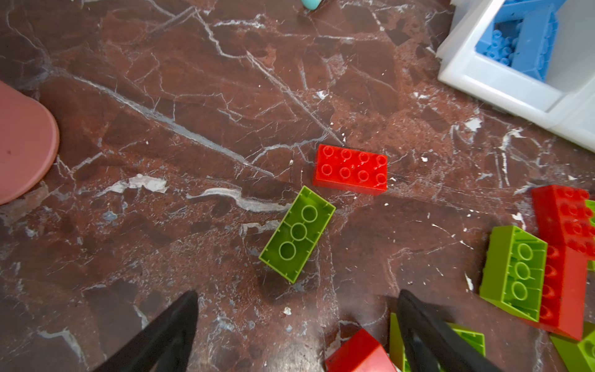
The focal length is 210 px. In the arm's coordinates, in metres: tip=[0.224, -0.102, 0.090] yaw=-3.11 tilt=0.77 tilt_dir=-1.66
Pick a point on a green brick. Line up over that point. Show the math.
Green brick: at (288, 250)
Where the gripper would land: (282, 281)
Error right in the picture ≈ 0.004 m
Error up in the picture ≈ 0.023 m
Picture right, in the arm's axes = (cos(yaw), sin(yaw)) = (cos(-3.11), sin(-3.11)) = (-1.000, -0.032)
Picture up, in the arm's axes = (-sin(yaw), cos(yaw)) = (0.032, -1.000)
Move = error right × picture right + error up × picture up = 0.004 × (-1.000, -0.032) + 0.023 × (0.032, -1.000) = (-0.003, -0.023) m
Goal = tip + move = (0.224, -0.102) + (-0.003, -0.023) = (0.221, -0.125) m
Length of the move = √((-0.003)² + (-0.023)²) = 0.023 m
Lined up already (within 0.02 m)? 0.023 ≥ 0.02, so no
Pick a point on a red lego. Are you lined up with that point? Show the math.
Red lego: at (348, 169)
Where the gripper would land: (282, 281)
Error right in the picture ≈ 0.054 m
Error up in the picture ≈ 0.084 m
Picture right, in the arm's axes = (cos(yaw), sin(yaw)) = (cos(-3.11), sin(-3.11)) = (-1.000, -0.032)
Picture up, in the arm's axes = (-sin(yaw), cos(yaw)) = (0.032, -1.000)
Move = error right × picture right + error up × picture up = 0.054 × (-1.000, -0.032) + 0.084 × (0.032, -1.000) = (-0.051, -0.086) m
Goal = tip + move = (0.224, -0.102) + (-0.051, -0.086) = (0.173, -0.188) m
Length of the move = √((-0.051)² + (-0.086)²) = 0.100 m
Lined up (within 0.02 m)? 0.100 ≥ 0.02, so no
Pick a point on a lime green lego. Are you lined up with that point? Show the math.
Lime green lego: at (511, 287)
Where the gripper would land: (282, 281)
Error right in the picture ≈ 0.186 m
Error up in the picture ≈ -0.006 m
Picture right, in the arm's axes = (cos(yaw), sin(yaw)) = (cos(-3.11), sin(-3.11)) = (-1.000, -0.032)
Picture up, in the arm's axes = (-sin(yaw), cos(yaw)) = (0.032, -1.000)
Move = error right × picture right + error up × picture up = 0.186 × (-1.000, -0.032) + (-0.006) × (0.032, -1.000) = (-0.186, 0.000) m
Goal = tip + move = (0.224, -0.102) + (-0.186, 0.000) = (0.038, -0.102) m
Length of the move = √((-0.186)² + 0.000²) = 0.186 m
Lined up (within 0.02 m)? 0.186 ≥ 0.02, so no
